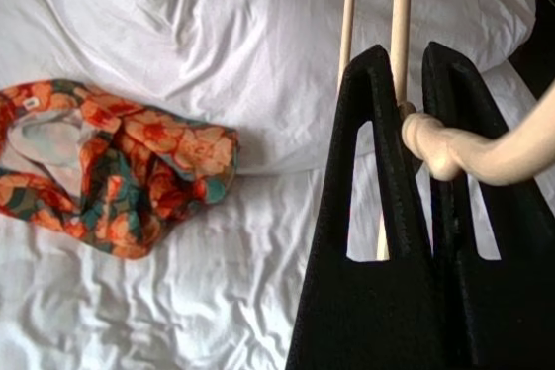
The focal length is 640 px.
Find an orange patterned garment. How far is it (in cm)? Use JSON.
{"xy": [102, 169], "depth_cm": 95.3}
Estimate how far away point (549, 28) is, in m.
2.023
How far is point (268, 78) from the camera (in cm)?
102.3
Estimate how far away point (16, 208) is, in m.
0.989
